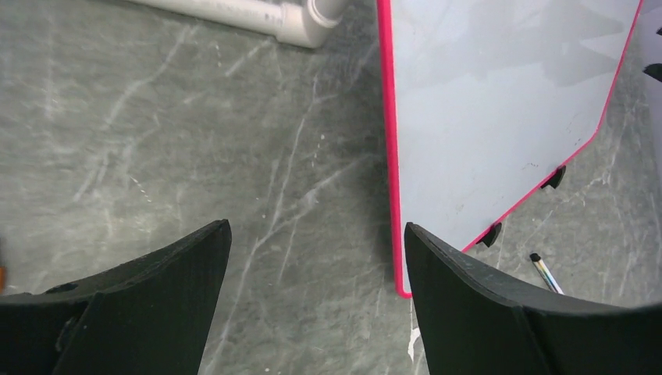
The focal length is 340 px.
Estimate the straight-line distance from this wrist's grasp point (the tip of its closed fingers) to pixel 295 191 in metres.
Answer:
0.159

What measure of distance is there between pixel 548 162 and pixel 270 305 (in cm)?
36.4

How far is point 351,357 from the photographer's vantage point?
0.308m

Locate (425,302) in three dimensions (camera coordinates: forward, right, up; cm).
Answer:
(11.9, 3.4, -4.0)

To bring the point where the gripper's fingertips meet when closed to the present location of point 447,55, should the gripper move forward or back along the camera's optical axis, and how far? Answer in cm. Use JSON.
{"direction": "forward", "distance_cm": 6.8}

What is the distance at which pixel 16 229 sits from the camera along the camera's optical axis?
0.217 m

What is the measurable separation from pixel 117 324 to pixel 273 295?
0.220m

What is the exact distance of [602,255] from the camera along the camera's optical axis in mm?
512

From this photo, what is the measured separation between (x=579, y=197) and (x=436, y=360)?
532 mm

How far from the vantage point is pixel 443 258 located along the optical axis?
9.9 centimetres

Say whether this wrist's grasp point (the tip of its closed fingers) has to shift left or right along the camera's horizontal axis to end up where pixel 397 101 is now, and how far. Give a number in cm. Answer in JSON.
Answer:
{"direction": "right", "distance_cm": 4.7}

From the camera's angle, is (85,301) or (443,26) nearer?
(85,301)

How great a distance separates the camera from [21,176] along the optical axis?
0.222 metres

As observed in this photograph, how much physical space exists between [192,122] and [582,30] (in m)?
0.383

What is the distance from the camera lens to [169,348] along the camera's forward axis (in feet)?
0.312

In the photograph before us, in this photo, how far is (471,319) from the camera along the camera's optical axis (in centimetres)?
7.9

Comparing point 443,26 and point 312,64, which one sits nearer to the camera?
point 443,26

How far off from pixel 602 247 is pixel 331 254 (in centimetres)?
46.7

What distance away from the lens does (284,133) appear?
1.014ft

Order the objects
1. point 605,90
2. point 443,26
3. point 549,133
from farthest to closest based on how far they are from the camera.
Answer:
point 605,90
point 549,133
point 443,26

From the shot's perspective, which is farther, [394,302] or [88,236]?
[394,302]

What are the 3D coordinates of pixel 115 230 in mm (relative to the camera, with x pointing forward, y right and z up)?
(241, -155, -29)

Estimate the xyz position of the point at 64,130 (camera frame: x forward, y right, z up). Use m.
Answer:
(0.235, -0.188, 0.042)

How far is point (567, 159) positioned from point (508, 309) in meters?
0.486

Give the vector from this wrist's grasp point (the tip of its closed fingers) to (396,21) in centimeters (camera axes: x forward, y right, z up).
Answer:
(3.2, 4.2, 10.8)

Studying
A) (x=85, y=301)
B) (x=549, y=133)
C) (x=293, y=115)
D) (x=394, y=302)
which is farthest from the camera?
(x=549, y=133)

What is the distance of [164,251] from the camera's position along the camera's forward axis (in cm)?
10.5
